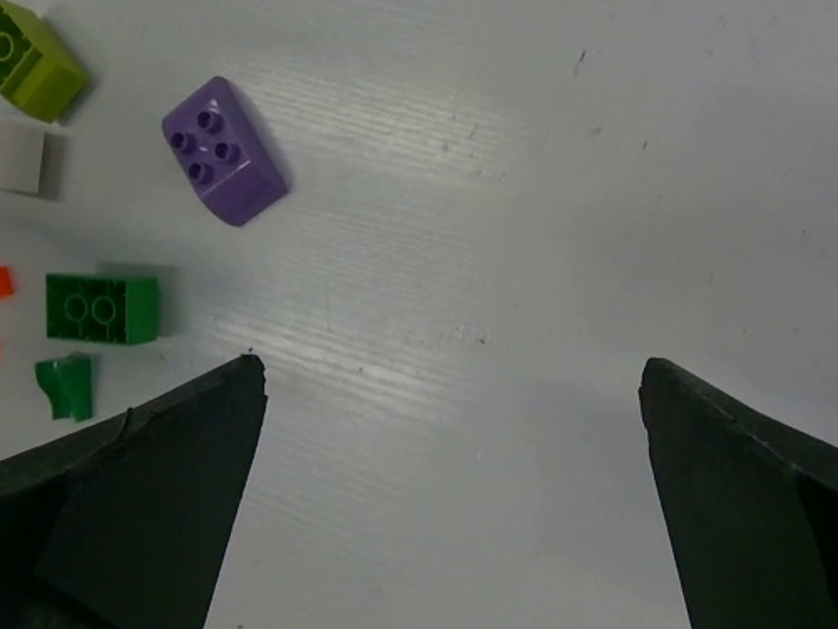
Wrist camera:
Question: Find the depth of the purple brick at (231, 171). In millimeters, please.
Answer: About 288 millimeters.

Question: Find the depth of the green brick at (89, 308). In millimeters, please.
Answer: About 308 millimeters.

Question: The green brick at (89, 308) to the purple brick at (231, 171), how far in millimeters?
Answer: Roughly 99 millimeters in a straight line.

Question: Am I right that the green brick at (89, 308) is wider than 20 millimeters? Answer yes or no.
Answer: Yes

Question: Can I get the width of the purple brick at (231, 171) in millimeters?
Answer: 36 millimeters

